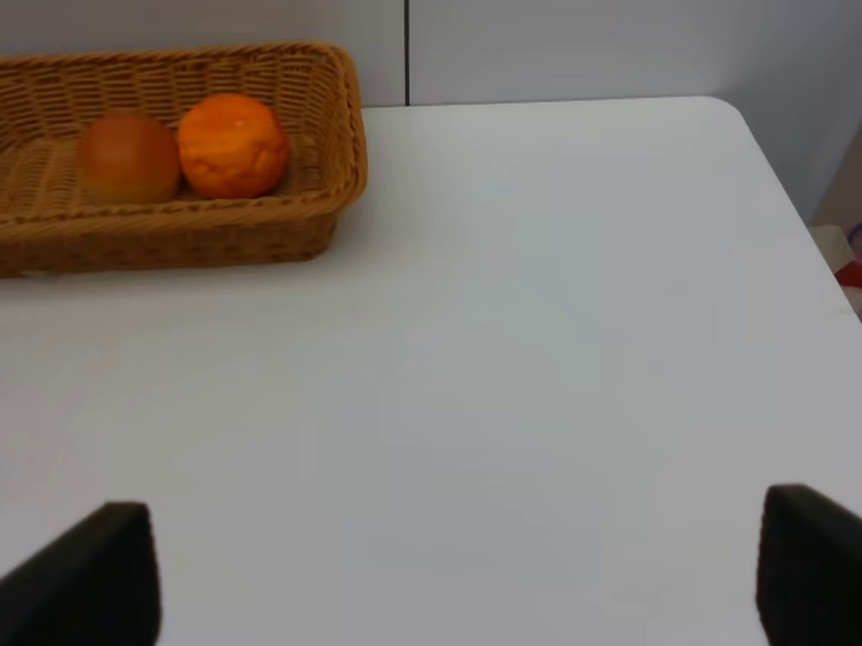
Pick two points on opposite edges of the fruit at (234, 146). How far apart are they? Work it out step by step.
Actual size ~ 6.8 cm
Edge pixels: (179, 146), (287, 146)
Apparent size = 287 - 179 = 108 px
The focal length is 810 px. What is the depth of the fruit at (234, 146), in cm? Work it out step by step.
Distance from the camera = focal length * actual size / apparent size = 810 * 6.8 / 108 = 51.0 cm
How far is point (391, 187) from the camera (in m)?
0.584
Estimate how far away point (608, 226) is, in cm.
55.3
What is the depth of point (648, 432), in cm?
44.1
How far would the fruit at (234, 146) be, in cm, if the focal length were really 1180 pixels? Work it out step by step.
Distance from the camera = focal length * actual size / apparent size = 1180 * 6.8 / 108 = 74.3 cm
